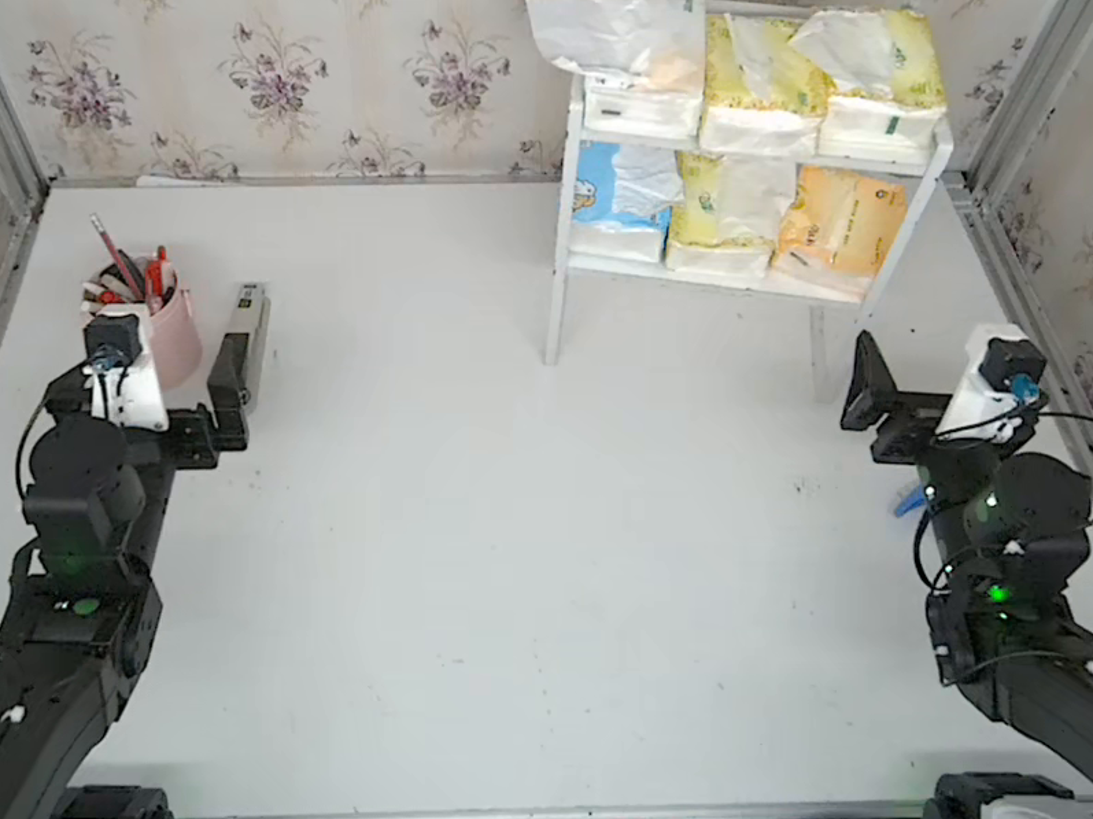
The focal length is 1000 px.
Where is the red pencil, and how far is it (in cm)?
(122, 257), 99.2 cm
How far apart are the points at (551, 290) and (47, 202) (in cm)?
65.8
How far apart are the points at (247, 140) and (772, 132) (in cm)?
67.9
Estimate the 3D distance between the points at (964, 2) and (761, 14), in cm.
40.2
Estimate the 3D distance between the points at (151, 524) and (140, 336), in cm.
12.8
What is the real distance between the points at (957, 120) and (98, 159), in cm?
105.7
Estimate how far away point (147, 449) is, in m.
0.707
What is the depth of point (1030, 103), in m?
1.164
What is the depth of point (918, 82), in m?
0.779
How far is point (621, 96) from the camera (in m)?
0.776
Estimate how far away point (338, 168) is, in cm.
124.6
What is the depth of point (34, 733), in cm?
52.3
